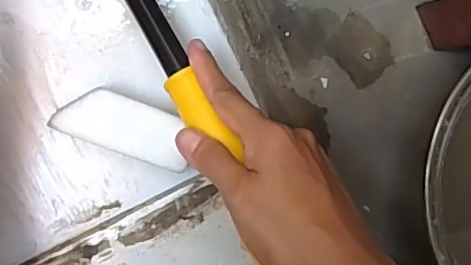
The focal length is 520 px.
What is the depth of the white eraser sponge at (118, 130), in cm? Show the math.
Endpoints: (52, 115), (187, 165)
Real size ~ 10.0 cm
Apparent size = sqrt((187 - 52)**2 + (165 - 115)**2) = 144 px
Depth = focal length * real size / apparent size = 520 * 10.0 / 144 = 36.1 cm
